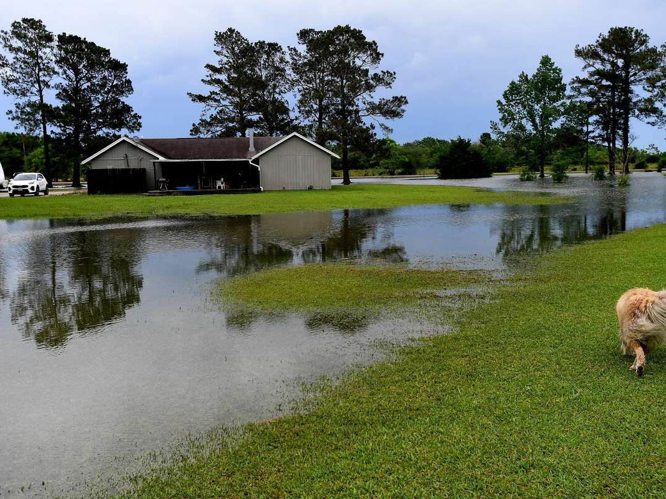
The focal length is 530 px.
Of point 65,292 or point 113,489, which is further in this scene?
point 65,292

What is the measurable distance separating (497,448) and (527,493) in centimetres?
56

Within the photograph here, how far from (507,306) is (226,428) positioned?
538cm

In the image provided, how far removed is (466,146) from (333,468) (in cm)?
7076

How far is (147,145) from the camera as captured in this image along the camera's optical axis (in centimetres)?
4627

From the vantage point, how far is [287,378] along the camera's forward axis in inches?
240

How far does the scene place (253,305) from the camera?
9286 mm

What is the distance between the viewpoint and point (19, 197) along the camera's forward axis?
128 ft

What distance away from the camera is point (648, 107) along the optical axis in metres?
62.9

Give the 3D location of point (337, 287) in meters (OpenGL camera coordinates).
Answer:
(0.10, -0.74, -10.52)

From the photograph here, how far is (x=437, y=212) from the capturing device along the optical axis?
25.8 meters

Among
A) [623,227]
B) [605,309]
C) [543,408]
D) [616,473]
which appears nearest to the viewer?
[616,473]

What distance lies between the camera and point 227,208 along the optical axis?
2910 cm

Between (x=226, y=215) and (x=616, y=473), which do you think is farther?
(x=226, y=215)

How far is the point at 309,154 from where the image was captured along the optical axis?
46175 millimetres

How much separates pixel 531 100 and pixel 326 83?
31355 millimetres

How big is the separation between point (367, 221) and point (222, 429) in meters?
17.6

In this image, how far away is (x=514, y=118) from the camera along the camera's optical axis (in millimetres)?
71785

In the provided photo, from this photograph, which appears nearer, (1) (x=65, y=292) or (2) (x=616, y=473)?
(2) (x=616, y=473)

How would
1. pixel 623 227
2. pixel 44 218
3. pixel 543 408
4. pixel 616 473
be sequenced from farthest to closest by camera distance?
1. pixel 44 218
2. pixel 623 227
3. pixel 543 408
4. pixel 616 473

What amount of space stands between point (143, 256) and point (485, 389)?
446 inches

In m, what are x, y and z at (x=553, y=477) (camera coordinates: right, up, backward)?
(1.62, -1.67, -3.88)

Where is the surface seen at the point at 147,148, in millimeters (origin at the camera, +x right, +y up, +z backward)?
(-15106, 8219, -43604)
